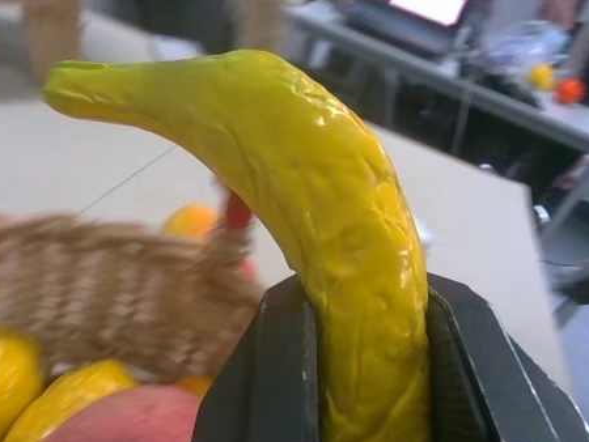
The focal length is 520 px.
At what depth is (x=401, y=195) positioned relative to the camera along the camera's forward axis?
8.6 cm

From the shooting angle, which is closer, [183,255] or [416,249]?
[416,249]

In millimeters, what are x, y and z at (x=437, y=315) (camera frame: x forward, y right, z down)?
(73, 21, 14)

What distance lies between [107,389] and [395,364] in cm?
17.4

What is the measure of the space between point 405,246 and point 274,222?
24 millimetres

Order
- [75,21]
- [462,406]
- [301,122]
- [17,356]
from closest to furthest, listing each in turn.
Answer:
[462,406], [301,122], [17,356], [75,21]

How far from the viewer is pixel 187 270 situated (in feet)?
0.768

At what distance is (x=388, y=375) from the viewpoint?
0.233 ft

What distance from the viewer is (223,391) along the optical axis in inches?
2.50

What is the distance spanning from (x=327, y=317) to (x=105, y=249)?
0.186 meters

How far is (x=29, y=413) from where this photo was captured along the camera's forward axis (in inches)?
7.63

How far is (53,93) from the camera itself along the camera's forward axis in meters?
0.114

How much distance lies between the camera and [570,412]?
2.33 inches

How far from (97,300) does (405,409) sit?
208 mm

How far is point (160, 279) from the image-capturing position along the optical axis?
240 millimetres

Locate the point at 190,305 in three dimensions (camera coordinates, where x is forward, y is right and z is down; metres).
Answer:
(0.240, -0.049, 0.040)

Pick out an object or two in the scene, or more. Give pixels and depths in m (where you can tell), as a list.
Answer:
- yellow banana (322, 264): 0.079 m
- wicker basket (80, 296): 0.244 m
- person (564, 0)

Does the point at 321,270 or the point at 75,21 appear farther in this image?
the point at 75,21
